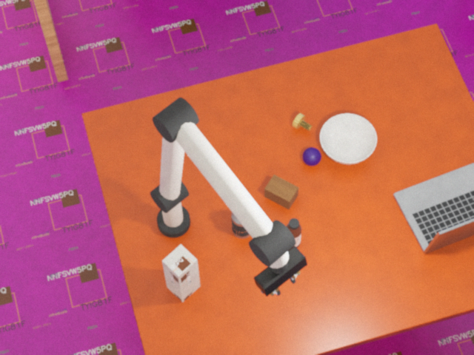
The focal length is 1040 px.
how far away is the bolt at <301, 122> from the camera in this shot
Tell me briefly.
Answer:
3.17m, roughly.
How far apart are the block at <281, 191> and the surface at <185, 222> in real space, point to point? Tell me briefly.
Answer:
Somewhere around 0.29m.
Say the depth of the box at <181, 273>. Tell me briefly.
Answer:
Estimated at 2.77m.
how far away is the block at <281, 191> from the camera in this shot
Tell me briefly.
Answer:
Roughly 3.04m from the viewpoint.
